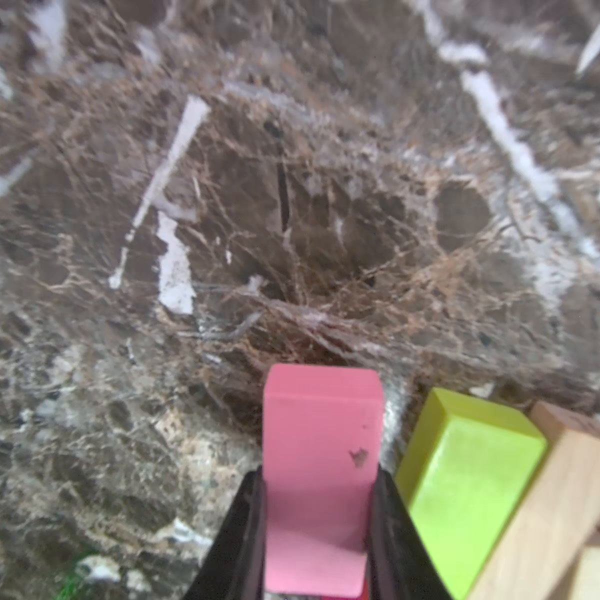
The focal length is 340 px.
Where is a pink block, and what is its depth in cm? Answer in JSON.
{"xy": [323, 426], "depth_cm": 8.0}
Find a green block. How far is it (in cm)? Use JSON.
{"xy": [476, 446], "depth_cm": 9.4}
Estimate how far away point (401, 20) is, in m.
0.081
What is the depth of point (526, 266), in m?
0.096
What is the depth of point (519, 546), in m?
0.104
